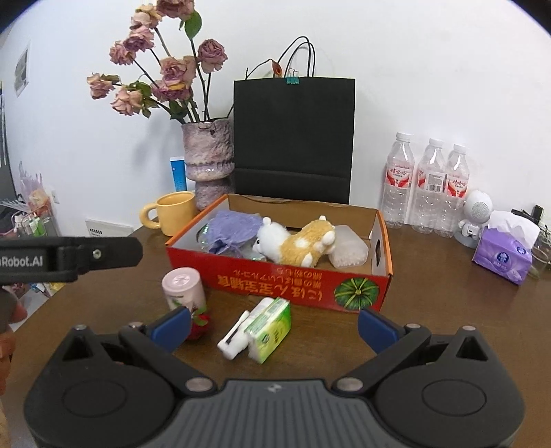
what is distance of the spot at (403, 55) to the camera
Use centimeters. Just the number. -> 40.0
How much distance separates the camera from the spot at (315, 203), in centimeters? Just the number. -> 51.2
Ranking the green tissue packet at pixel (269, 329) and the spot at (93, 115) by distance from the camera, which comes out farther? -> spot at (93, 115)
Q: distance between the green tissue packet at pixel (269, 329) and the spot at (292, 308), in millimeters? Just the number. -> 92
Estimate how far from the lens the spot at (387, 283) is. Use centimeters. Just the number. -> 30.0
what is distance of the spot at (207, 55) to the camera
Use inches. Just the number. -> 15.1
